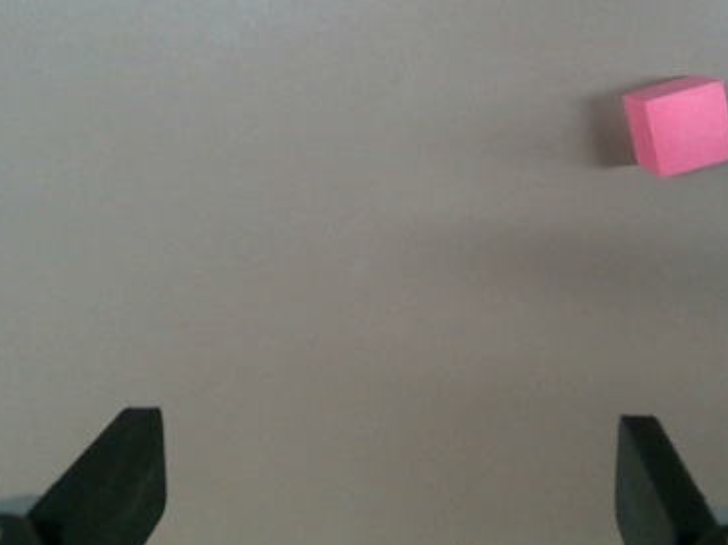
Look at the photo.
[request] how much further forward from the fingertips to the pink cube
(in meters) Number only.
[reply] 0.406
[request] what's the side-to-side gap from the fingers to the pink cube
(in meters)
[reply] 0.184 right
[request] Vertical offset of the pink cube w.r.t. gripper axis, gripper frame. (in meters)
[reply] 0.063 up
